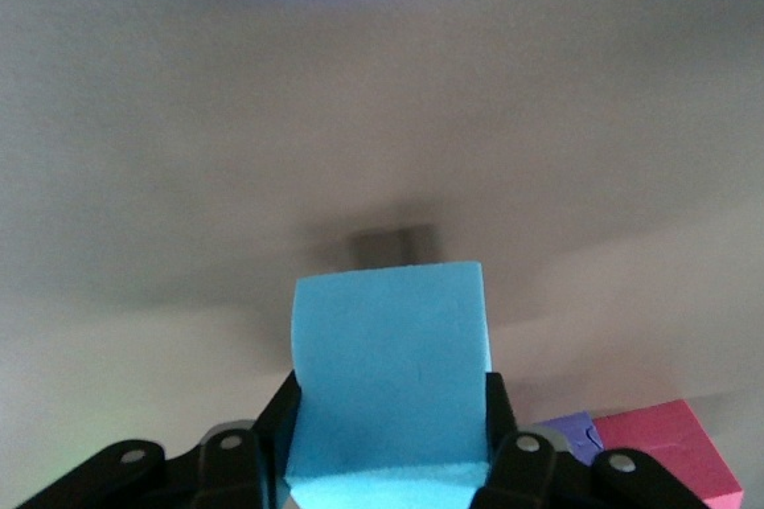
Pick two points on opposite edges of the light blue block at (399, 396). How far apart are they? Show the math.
Real span ~ 4.8 cm
Edge pixels: (303, 396), (484, 396)
Span in the image = 484 - 303 = 181 px
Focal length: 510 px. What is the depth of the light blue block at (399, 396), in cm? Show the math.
Depth = focal length * real span / span in the image = 510 * 4.8 / 181 = 13.5 cm
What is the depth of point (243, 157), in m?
0.156
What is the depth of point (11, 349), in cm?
19.9
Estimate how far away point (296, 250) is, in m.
0.185
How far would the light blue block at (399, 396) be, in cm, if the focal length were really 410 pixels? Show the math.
Depth = focal length * real span / span in the image = 410 * 4.8 / 181 = 10.9 cm
